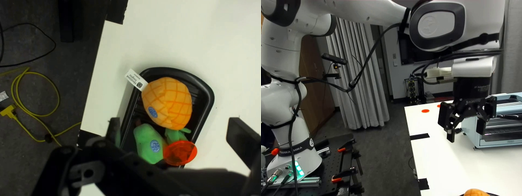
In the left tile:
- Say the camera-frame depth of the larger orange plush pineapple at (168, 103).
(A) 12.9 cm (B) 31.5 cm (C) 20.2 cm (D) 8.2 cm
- (B)
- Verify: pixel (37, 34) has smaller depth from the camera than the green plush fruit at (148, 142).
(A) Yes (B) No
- (B)
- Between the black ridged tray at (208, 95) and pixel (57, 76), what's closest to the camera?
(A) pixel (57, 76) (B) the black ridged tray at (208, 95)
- (B)
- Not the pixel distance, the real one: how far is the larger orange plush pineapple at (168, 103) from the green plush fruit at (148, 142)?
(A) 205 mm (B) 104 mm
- (B)
